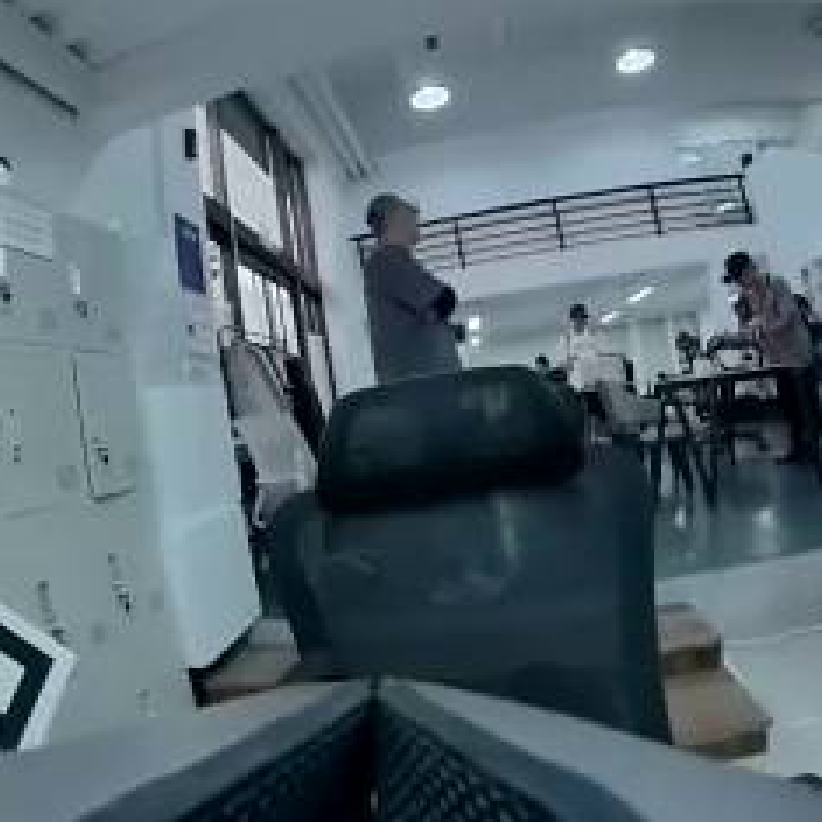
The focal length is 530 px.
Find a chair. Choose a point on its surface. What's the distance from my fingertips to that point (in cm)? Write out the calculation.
Where the fingertips would meet: pixel (346, 677), depth: about 10.7 cm
Chair: pixel (473, 522), depth: about 68.7 cm
Ahead = object depth - fingertip depth = 68.7 - 10.7 = 58.0 cm
Right of the fingertips: about 13.2 cm
Down from the fingertips: about 7.2 cm
Distance = sqrt(ahead^2 + right^2 + down^2) = sqrt(58.0^2 + 13.2^2 + 7.2^2) = 59.9 cm
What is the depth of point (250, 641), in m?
2.090
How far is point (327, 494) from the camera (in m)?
0.699
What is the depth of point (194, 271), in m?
3.050
